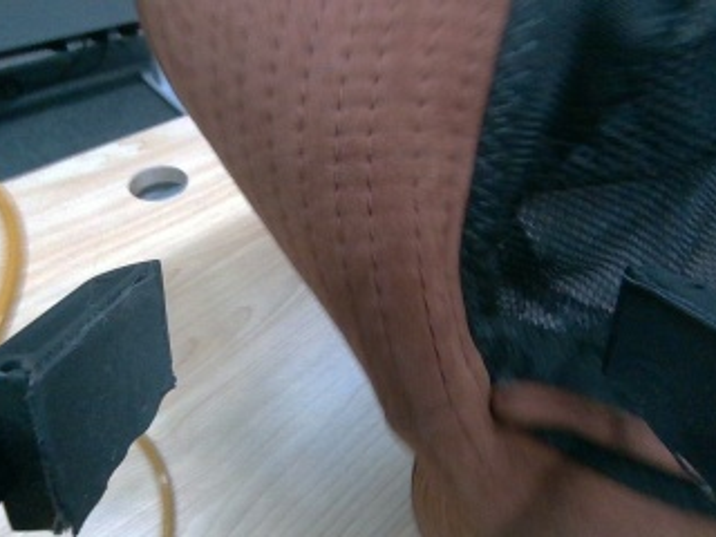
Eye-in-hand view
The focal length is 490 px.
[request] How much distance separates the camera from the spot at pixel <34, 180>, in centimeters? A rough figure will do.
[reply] Close to 41 cm.
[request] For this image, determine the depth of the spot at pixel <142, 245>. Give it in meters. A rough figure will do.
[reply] The camera is 0.37 m from the spot at pixel <142, 245>.
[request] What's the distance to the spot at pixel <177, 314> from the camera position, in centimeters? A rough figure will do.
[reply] Looks like 32 cm.
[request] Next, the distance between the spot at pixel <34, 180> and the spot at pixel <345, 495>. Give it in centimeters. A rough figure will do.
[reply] Around 37 cm, point to point.
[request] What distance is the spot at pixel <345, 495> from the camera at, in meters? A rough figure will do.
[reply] I'd estimate 0.25 m.
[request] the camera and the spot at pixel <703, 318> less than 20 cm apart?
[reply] yep
